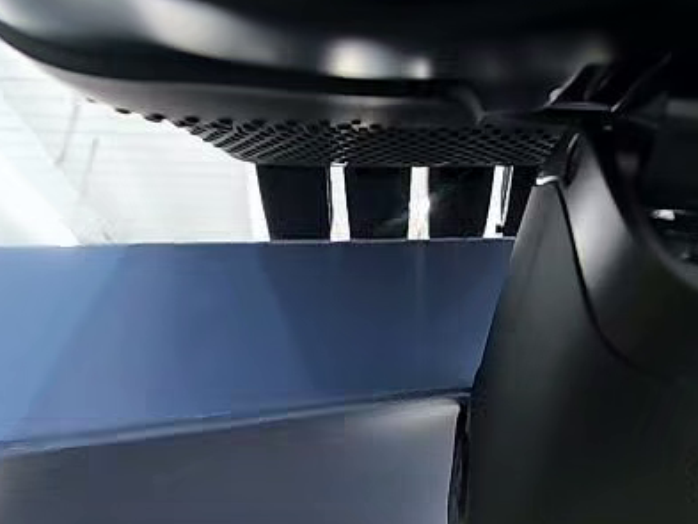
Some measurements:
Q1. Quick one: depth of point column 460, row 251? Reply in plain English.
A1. Looks like 11.2 centimeters.

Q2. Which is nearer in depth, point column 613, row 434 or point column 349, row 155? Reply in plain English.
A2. Point column 613, row 434 is closest.

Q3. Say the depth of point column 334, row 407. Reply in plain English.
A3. It's about 9.7 centimeters away.

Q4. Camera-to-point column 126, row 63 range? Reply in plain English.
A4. I'd say 6.5 centimeters.

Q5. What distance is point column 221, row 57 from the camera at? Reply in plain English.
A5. The camera is 6.2 centimeters from point column 221, row 57.

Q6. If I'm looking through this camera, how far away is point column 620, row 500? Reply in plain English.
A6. I'd say 6.9 centimeters.

